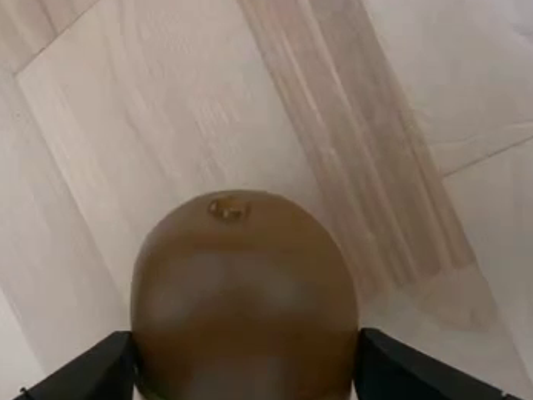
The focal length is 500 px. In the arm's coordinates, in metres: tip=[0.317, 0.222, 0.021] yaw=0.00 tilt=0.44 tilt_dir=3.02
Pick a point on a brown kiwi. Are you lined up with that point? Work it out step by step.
Brown kiwi: at (243, 340)
Where the gripper would land: (244, 350)
Offset right in the picture ≈ 0.004 m
Offset up in the picture ≈ 0.008 m
Picture right, in the arm's axes = (cos(yaw), sin(yaw)) = (cos(0.00), sin(0.00)) = (1.000, 0.000)
Picture up, in the arm's axes = (-sin(yaw), cos(yaw)) = (0.000, 1.000)
Move = offset right × picture right + offset up × picture up = 0.004 × (1.000, 0.000) + 0.008 × (0.000, 1.000) = (0.004, 0.008) m
Target = tip + move = (0.317, 0.222) + (0.004, 0.008) = (0.321, 0.230) m
Distance to move = √(0.004² + 0.008²) = 0.009 m
Lined up (within 0.02 m)? 0.009 < 0.02, so yes
